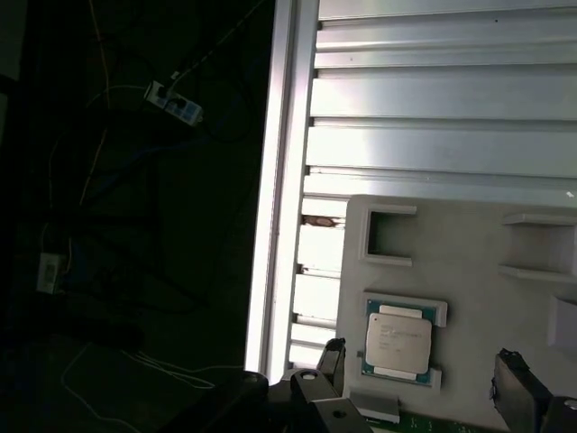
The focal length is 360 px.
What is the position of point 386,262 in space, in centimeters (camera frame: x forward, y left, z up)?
(22.6, -6.3, -2.4)

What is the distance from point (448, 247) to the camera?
9.81 inches

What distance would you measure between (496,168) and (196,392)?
1.186 m

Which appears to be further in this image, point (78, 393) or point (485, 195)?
point (78, 393)

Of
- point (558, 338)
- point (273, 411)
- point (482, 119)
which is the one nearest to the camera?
point (273, 411)

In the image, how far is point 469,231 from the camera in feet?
0.808

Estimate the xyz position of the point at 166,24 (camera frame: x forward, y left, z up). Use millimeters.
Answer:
(1219, 415, 684)

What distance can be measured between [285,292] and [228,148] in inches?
36.87

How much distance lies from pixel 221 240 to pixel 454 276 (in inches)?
37.96

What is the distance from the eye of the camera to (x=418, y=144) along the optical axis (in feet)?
0.857

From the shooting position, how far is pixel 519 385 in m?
0.129

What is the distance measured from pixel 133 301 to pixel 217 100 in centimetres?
74.2

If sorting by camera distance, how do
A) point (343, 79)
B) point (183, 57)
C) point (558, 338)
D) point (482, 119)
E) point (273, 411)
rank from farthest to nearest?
point (183, 57), point (343, 79), point (482, 119), point (558, 338), point (273, 411)

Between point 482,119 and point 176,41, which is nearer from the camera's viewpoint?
point 482,119

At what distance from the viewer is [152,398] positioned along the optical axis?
1208 millimetres

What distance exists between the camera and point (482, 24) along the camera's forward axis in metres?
0.251

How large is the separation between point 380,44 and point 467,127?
0.090 meters

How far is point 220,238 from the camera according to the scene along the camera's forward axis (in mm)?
1155

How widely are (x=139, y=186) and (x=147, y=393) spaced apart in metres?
0.715

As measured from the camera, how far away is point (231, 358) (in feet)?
3.726

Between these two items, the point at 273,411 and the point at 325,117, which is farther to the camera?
the point at 325,117

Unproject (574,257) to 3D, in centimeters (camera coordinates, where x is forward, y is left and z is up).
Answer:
(20.0, -16.3, -1.9)

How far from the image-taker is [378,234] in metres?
0.262
